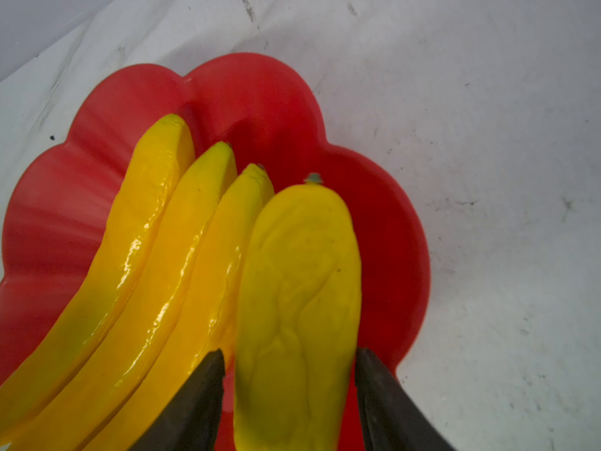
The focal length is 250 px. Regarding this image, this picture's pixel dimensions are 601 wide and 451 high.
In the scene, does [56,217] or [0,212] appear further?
[0,212]

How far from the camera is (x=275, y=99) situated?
0.399 ft

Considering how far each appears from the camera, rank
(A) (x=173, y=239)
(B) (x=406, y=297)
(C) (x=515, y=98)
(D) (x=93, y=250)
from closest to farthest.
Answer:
1. (B) (x=406, y=297)
2. (A) (x=173, y=239)
3. (C) (x=515, y=98)
4. (D) (x=93, y=250)

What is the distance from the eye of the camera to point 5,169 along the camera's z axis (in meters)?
0.233

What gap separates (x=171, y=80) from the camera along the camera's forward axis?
0.131m

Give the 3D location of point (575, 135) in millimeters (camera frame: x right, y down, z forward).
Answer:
(136, -42, 133)

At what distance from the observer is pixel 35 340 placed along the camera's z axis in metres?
0.156

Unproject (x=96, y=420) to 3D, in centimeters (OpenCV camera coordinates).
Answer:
(-9.7, 8.7, 11.7)

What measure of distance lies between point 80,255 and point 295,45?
0.660 ft

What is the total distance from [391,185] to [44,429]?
0.192 metres

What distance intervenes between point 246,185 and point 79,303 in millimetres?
110

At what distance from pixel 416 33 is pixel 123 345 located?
0.746 feet

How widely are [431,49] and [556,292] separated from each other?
0.137m

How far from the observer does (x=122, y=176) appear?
0.165 m

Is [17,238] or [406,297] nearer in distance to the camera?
[406,297]

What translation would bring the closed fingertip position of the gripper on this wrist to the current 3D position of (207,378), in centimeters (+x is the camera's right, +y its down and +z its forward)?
(-2.2, -0.4, -1.8)

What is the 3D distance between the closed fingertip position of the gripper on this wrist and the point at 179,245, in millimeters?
68

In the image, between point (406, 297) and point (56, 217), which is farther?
point (56, 217)

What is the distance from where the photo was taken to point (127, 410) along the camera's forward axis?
0.117 metres

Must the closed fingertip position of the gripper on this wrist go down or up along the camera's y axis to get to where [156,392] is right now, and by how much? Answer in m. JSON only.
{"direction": "down", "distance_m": 0.023}

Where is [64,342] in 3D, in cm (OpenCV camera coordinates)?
(-12.4, 5.7, 12.7)

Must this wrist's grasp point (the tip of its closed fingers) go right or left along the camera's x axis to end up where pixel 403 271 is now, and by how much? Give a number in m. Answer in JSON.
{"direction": "right", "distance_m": 0.046}

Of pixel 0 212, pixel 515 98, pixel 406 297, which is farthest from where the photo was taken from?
pixel 0 212

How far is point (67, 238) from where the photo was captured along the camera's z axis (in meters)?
0.162

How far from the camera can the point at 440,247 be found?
5.61 inches

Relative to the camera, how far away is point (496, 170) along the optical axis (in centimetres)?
13.9

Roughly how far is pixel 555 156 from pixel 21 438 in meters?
0.296
